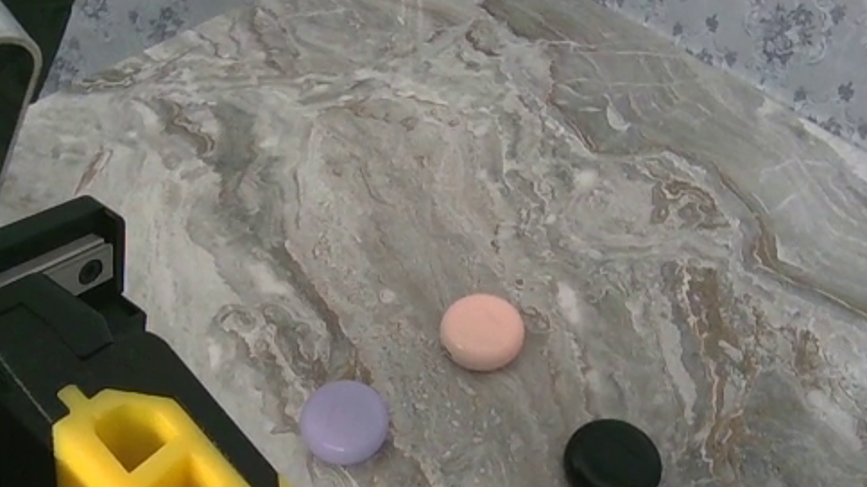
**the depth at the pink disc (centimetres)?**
41.2 centimetres

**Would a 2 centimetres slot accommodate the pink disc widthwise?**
no

